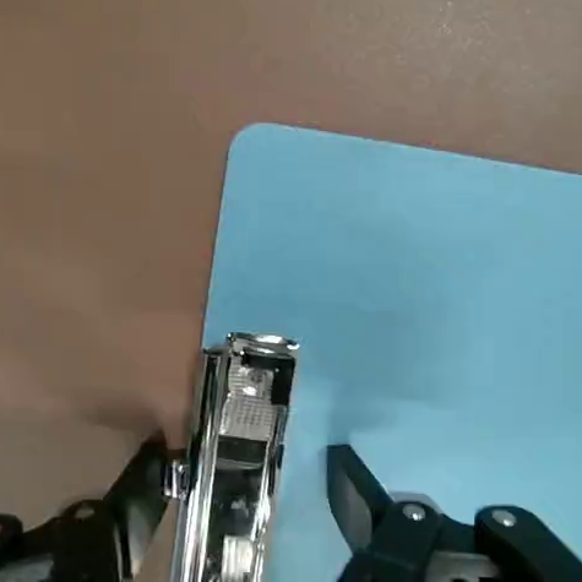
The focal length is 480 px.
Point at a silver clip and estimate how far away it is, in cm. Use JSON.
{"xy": [244, 417], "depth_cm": 14.1}
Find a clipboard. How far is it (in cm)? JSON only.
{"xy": [462, 313], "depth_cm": 14.5}
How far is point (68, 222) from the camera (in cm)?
14.2
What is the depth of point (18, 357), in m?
0.15
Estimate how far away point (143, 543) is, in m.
0.13
